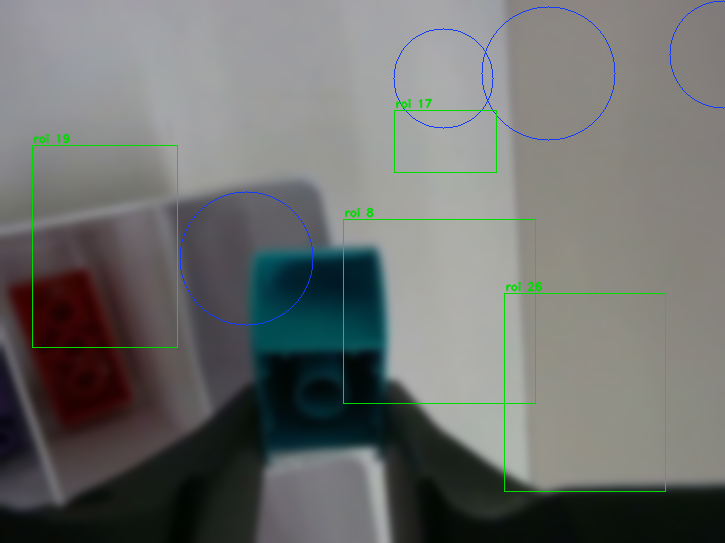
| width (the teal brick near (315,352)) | 3 cm. |
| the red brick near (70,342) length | 6 cm. |
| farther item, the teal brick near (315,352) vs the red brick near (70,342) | The red brick. |
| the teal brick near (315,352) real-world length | 5 cm. |
